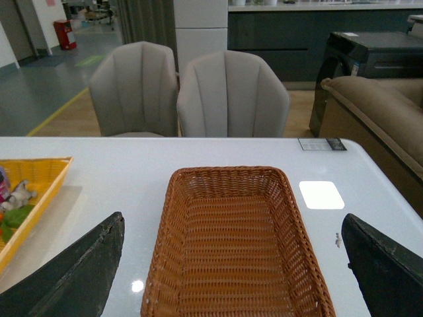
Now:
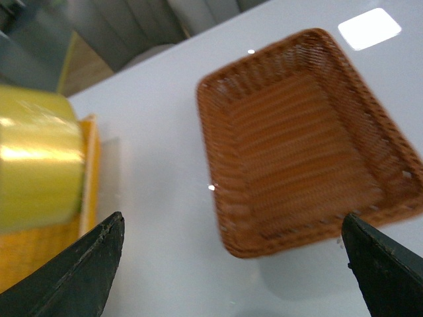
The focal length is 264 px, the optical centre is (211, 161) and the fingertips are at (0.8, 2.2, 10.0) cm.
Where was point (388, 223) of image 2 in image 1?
out of view
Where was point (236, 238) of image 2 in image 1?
[155, 314]
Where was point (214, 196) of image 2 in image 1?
[150, 267]
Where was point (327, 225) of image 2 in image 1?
out of view
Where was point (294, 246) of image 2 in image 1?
out of view
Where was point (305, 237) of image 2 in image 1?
out of view
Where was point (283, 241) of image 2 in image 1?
out of view
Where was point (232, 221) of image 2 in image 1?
[157, 298]
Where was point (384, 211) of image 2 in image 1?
out of view
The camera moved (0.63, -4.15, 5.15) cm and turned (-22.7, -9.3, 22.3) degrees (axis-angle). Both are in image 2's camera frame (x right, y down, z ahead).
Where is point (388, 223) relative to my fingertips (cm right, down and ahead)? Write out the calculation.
In image 1: out of view, so can't triangulate
Depth by eye ≈ 27.8 cm
Right of the camera ≈ 18.9 cm
Down from the camera ≈ 6.6 cm
Offset = (right, down, depth) − fingertips = (18.9, 6.6, 27.8) − (0.8, 2.2, 10.0) = (18.1, 4.4, 17.8) cm
Between the fingers? no
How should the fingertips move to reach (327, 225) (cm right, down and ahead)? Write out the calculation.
In image 1: out of view, so can't triangulate
Depth by eye ≈ 30.0 cm
Right of the camera = (x − centre x) × depth ÷ focal length = (327 − 211) × 30.0 ÷ 264 = 13.2 cm
Down from the camera = (y − centre y) × depth ÷ focal length = (225 − 161) × 30.0 ÷ 264 = 7.3 cm
Offset = (right, down, depth) − fingertips = (13.2, 7.3, 30.0) − (0.8, 2.2, 10.0) = (12.4, 5.1, 20.0) cm
Between the fingers? no
